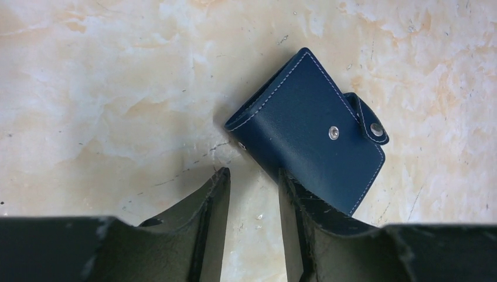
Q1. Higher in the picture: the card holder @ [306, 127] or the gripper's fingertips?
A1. The card holder @ [306, 127]

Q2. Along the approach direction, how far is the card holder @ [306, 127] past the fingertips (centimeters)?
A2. Approx. 2.3 centimeters

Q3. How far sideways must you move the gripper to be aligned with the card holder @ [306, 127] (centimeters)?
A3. Right: 3.2 centimeters

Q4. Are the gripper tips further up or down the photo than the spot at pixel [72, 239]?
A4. Up

